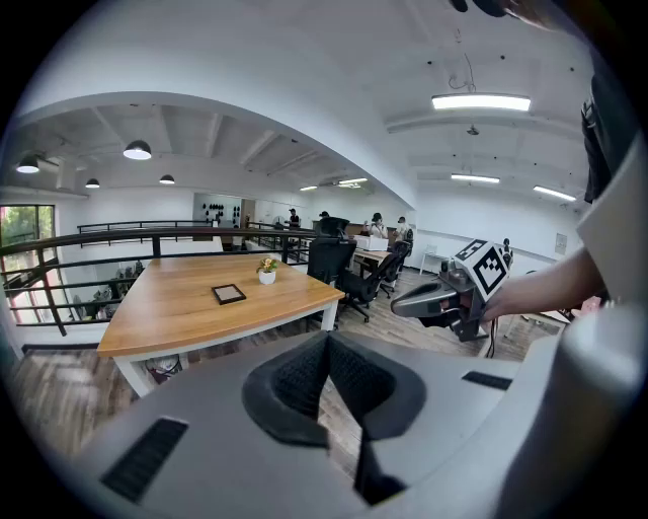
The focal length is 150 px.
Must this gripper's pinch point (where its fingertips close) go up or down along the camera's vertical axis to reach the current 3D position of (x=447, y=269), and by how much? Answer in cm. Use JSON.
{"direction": "up", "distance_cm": 3.4}

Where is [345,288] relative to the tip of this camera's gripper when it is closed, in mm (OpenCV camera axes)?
(235, 287, 1580)

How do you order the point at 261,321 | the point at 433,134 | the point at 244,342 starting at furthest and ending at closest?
1. the point at 433,134
2. the point at 244,342
3. the point at 261,321

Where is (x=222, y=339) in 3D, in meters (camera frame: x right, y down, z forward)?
(-0.323, 0.257, 0.400)

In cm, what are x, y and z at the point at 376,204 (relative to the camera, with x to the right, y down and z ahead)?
(194.1, -201.8, 538.2)

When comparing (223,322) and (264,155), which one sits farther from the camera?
(264,155)

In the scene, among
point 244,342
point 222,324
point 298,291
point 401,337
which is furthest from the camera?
point 401,337

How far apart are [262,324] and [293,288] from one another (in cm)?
30.9

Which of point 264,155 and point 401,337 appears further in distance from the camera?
point 264,155

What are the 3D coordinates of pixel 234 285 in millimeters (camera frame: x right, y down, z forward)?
(-439, 133, 681)

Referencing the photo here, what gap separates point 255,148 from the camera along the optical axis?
3.974m

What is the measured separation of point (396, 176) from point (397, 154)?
0.581m

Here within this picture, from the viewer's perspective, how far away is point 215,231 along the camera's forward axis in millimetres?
1185

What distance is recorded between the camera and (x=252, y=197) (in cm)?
565.5

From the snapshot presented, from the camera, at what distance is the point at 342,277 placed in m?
1.603

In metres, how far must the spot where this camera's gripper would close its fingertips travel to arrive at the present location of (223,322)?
0.493

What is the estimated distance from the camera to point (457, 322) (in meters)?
0.214

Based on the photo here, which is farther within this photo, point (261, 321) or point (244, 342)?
point (244, 342)

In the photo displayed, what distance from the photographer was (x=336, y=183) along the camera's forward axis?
18.027 ft

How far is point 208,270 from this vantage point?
2.682 ft

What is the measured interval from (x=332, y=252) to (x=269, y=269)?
0.563 meters

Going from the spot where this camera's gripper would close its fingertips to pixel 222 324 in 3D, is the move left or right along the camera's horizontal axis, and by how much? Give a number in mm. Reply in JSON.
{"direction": "left", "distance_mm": 336}

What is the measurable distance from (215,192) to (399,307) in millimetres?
6728

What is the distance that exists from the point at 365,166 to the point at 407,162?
2.302 metres

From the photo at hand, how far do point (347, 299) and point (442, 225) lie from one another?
4.370 meters

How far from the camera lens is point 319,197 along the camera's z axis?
597.9 cm

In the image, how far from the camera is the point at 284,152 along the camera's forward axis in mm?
4256
